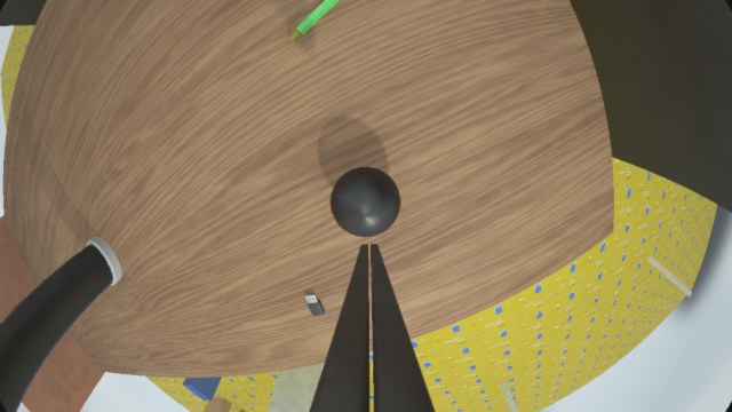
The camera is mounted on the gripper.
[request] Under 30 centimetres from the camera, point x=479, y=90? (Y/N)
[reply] Y
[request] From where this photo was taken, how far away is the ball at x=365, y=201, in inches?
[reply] approx. 7.1 inches
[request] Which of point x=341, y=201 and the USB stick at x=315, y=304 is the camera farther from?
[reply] the USB stick at x=315, y=304
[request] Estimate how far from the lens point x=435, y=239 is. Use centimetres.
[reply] approx. 25.2 centimetres
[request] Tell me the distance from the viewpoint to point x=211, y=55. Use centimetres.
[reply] approx. 18.5 centimetres
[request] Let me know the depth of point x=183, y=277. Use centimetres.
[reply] approx. 28.3 centimetres
